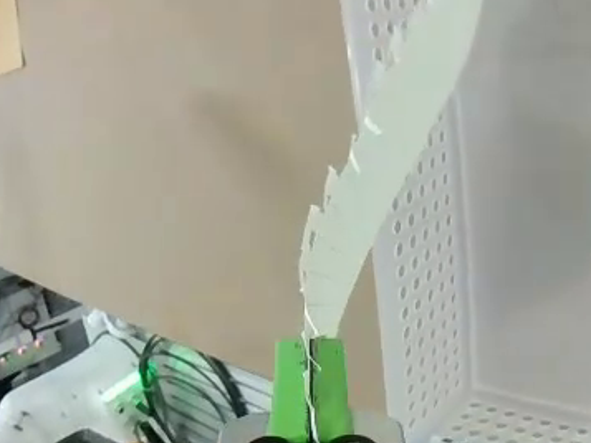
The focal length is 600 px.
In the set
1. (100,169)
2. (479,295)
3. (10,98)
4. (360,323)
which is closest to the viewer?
(479,295)

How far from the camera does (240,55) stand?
0.416 meters

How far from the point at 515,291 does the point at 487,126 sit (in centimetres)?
9.6

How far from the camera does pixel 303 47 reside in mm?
377

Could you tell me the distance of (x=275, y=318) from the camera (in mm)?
482

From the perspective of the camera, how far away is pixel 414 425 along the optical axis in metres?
0.327

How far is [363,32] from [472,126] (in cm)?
9.0

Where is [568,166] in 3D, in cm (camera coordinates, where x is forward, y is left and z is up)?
(28.4, -13.9, 2.8)

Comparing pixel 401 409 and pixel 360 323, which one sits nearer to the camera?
pixel 401 409

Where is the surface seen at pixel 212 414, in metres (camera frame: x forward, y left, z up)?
(0.902, 0.130, -0.300)

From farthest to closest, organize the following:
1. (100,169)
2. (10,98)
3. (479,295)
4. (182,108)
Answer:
(10,98) > (100,169) > (182,108) > (479,295)

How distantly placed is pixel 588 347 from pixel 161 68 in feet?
1.256

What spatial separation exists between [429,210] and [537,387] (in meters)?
0.132

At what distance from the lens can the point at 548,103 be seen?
0.921ft

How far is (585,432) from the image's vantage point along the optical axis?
1.007 ft

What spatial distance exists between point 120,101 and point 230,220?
0.553 ft

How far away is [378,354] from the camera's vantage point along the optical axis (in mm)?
418

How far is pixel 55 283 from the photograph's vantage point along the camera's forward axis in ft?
2.608

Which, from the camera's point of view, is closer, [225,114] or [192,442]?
[225,114]

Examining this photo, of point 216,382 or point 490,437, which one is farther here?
point 216,382

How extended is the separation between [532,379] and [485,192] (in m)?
0.119

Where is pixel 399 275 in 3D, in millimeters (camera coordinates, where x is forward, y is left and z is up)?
(303, -53, -28)

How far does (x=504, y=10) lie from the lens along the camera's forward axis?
0.922 ft
